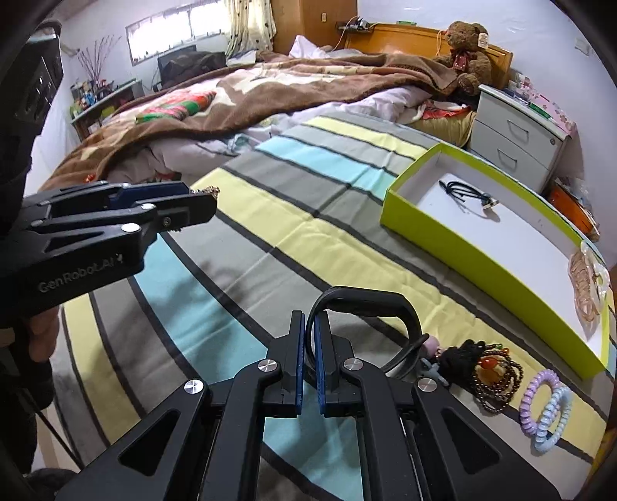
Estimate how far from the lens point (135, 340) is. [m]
The z-distance from the camera to point (135, 340) is 0.136 m.
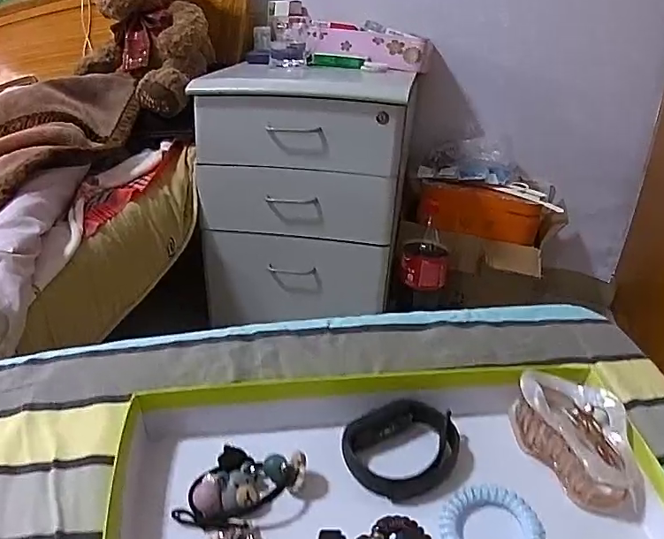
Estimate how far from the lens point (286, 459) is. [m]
The z-distance from the camera to point (286, 459) is 0.278 m.
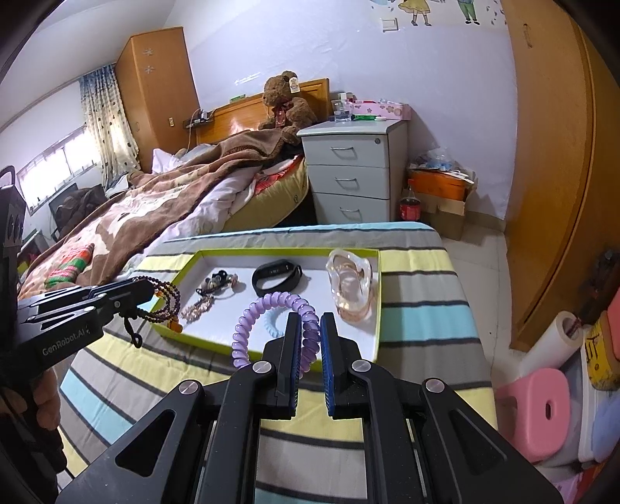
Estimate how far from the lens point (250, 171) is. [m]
The z-distance from the camera to point (250, 171) is 0.960 m.
